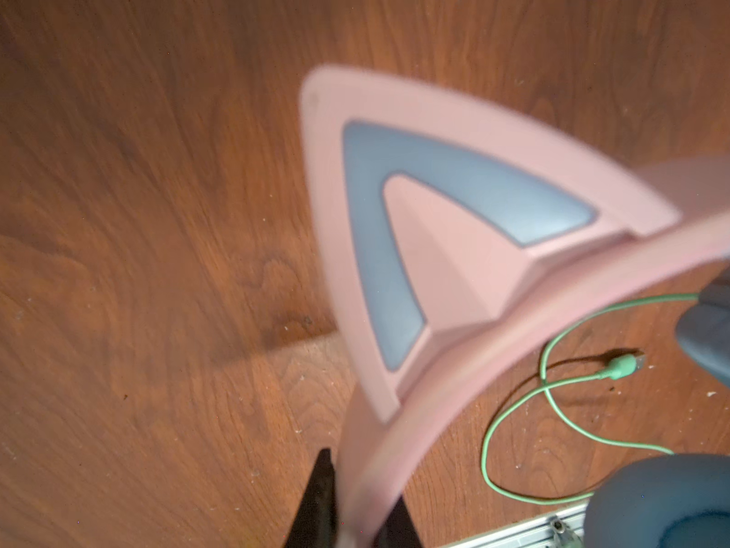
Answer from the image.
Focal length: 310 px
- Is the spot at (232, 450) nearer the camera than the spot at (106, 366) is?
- no
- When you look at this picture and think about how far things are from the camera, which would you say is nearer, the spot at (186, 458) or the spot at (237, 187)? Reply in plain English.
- I'd say the spot at (237, 187).
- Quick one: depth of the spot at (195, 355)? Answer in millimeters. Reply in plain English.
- Somewhere near 156 mm.
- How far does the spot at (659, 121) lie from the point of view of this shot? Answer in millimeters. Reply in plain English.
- Estimated at 157 mm.
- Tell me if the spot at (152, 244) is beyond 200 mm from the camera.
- no
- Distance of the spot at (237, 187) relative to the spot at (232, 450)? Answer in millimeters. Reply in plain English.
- Just about 152 mm.
